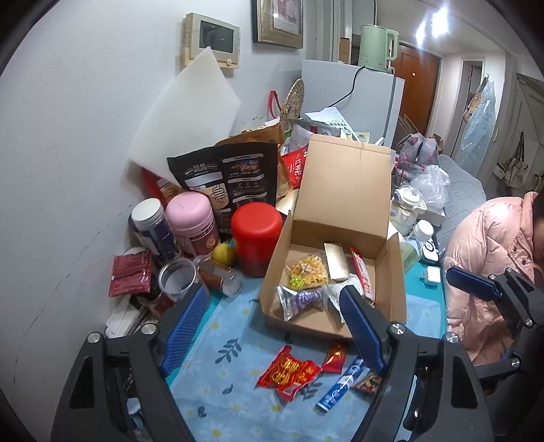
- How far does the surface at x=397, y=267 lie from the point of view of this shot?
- about 35.9 cm
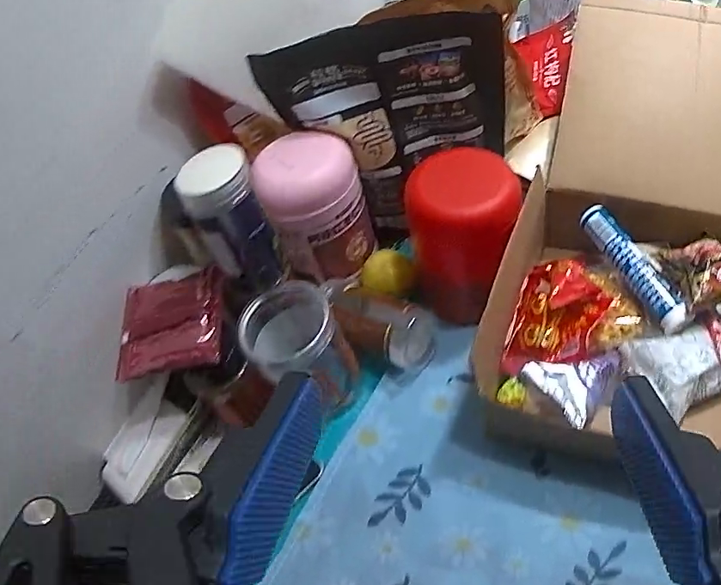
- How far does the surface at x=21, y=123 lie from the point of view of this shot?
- about 34.2 cm
